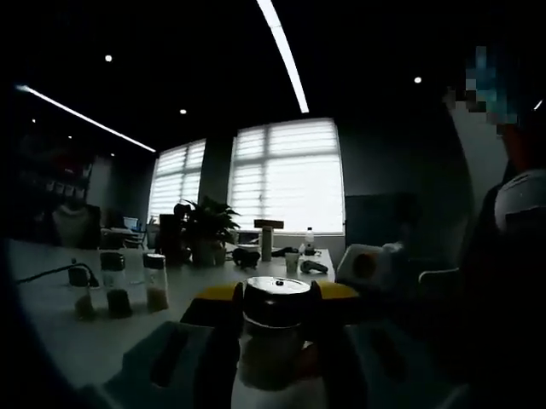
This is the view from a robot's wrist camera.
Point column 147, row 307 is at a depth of 26cm.
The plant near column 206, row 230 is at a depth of 89cm.
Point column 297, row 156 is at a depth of 255cm.
